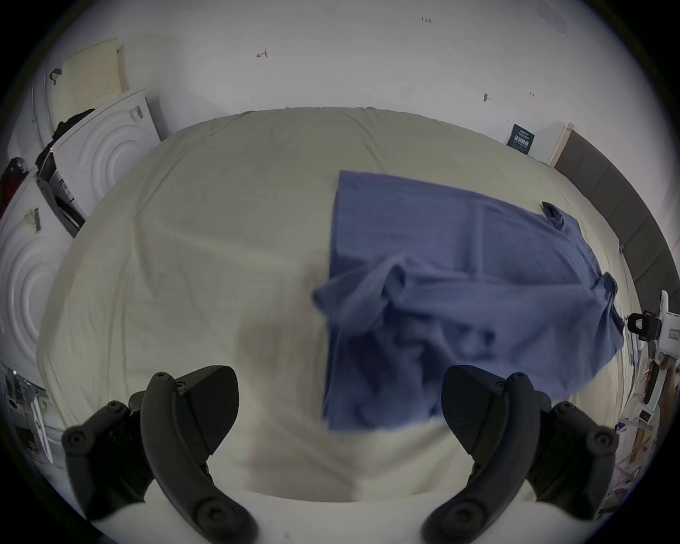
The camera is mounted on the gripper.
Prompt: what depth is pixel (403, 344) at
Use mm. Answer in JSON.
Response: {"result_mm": 142}

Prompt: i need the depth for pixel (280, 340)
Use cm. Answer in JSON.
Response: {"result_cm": 14.7}

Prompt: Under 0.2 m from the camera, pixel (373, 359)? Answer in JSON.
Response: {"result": true}

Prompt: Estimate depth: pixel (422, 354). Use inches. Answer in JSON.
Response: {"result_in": 5.5}

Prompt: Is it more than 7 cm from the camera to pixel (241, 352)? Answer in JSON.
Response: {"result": true}

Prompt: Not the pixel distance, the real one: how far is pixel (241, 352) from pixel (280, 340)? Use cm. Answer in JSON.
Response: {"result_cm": 3.4}

